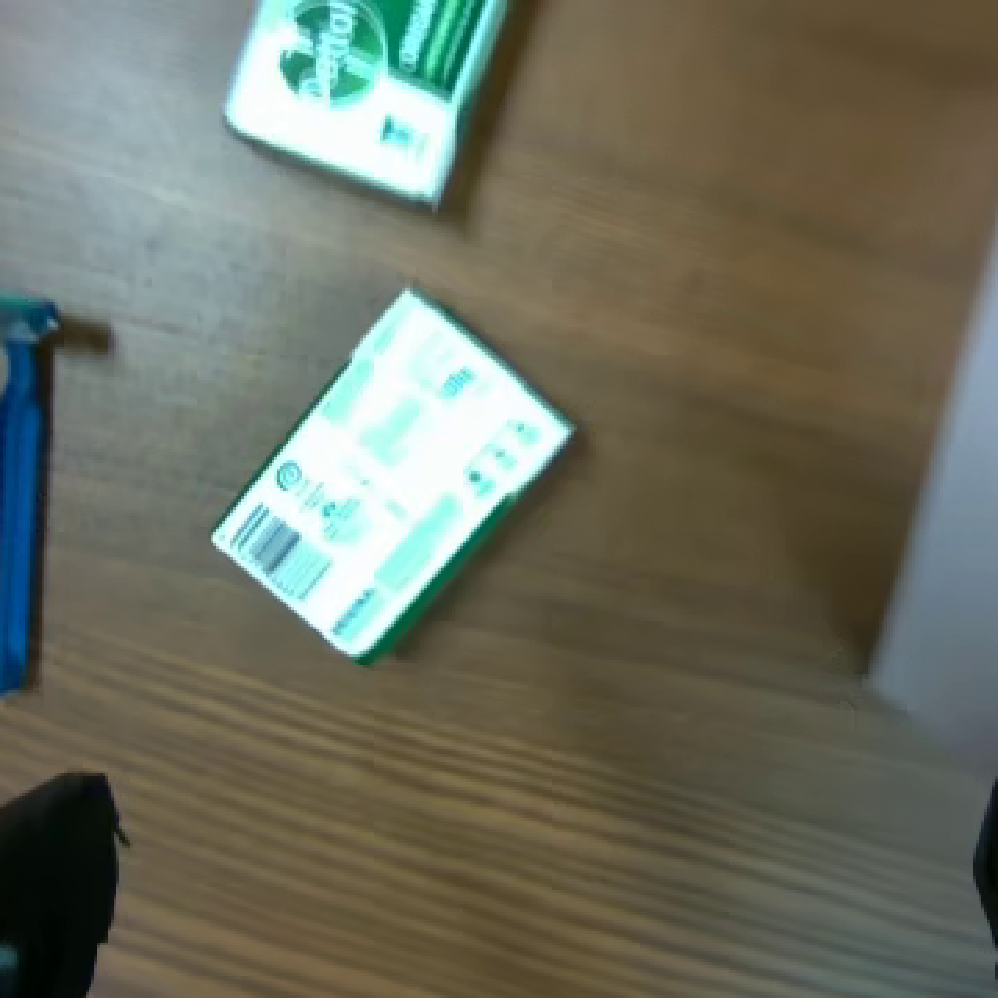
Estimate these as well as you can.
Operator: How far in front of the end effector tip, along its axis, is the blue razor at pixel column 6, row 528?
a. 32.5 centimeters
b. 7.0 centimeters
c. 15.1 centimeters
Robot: c.
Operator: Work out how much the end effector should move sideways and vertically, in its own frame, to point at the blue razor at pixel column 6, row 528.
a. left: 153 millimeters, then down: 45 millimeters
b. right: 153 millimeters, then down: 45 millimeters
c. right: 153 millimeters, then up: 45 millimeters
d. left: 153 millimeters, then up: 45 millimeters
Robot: a.
